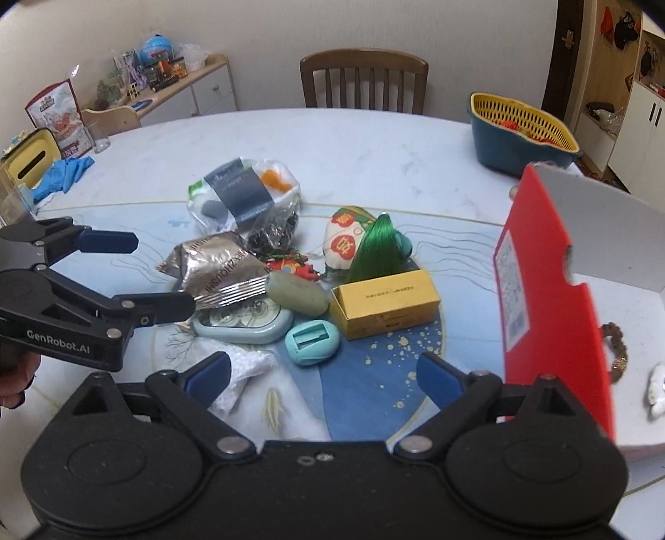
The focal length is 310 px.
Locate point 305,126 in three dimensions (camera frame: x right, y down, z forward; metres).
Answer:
(-0.034, -0.267, 0.481)

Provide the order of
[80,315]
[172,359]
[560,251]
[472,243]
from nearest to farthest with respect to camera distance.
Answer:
[80,315] → [560,251] → [172,359] → [472,243]

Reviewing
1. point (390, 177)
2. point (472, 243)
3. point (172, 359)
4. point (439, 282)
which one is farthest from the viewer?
point (390, 177)

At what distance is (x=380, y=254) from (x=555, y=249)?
13.2 centimetres

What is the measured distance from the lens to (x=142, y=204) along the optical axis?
38.3cm

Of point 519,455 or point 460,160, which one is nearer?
point 519,455

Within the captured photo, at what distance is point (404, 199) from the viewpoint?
341mm

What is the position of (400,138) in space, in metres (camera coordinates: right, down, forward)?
(0.118, -0.228, 0.439)

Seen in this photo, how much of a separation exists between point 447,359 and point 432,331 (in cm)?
2.7

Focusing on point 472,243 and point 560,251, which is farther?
point 472,243

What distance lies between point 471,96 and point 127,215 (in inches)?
21.46

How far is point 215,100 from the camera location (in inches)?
38.52

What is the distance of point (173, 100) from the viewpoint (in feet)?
2.47

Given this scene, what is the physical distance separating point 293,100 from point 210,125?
2.436 feet

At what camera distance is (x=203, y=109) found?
3.022 ft

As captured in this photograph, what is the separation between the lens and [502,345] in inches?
8.66

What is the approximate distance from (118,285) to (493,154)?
1.617 ft

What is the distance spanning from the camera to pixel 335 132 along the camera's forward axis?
1.503ft

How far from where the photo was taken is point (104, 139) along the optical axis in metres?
0.58

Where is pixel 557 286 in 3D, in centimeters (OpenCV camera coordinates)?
(13.8, 0.2, 14.6)

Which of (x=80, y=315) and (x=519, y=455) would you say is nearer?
(x=519, y=455)

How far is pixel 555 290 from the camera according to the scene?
0.15 metres

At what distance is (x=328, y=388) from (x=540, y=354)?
0.15 metres
